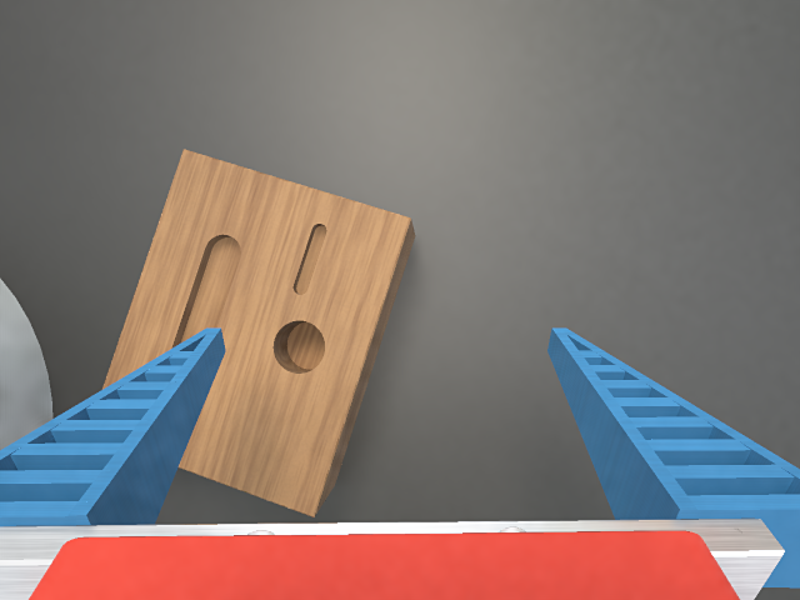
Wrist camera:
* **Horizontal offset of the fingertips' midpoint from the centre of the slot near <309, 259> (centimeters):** 3.8
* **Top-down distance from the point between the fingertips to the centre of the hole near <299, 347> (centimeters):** 3.1
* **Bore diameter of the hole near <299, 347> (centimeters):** 1.7
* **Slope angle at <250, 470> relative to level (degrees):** 0
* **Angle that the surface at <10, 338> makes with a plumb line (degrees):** 10
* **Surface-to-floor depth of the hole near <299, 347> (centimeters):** 1.4
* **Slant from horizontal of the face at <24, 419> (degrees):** 80
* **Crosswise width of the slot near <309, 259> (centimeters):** 0.5
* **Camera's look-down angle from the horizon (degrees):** 85
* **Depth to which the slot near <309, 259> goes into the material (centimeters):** 0.4
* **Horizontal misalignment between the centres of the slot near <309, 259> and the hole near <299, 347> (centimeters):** 2.9
